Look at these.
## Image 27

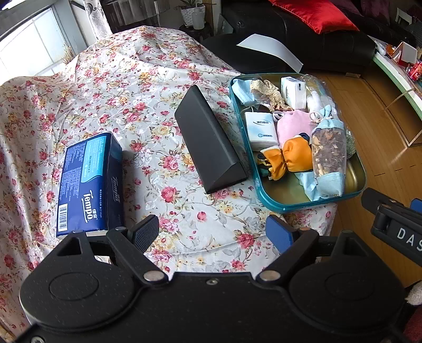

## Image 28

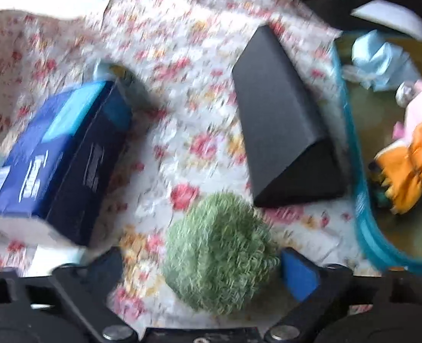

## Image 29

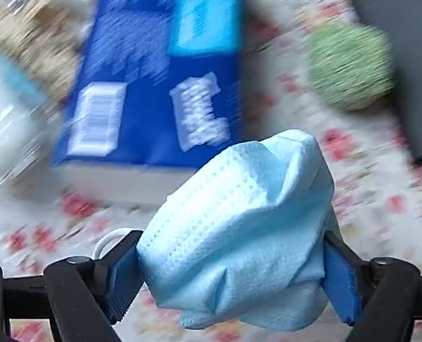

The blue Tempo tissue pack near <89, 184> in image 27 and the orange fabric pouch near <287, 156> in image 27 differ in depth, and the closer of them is the blue Tempo tissue pack.
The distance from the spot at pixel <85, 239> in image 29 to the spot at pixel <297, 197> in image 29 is 155 mm.
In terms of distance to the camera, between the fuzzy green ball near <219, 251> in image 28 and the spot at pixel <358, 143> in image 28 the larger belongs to the spot at pixel <358, 143> in image 28.
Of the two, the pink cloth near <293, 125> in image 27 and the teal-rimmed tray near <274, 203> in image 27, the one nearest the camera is the teal-rimmed tray.
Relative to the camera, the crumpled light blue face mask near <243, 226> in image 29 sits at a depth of 114 mm.
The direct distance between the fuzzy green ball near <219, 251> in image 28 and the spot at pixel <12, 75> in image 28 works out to 463 mm.
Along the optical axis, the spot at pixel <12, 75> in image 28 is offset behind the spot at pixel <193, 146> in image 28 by 136 mm.
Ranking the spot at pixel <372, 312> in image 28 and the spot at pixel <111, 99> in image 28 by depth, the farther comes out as the spot at pixel <111, 99> in image 28.
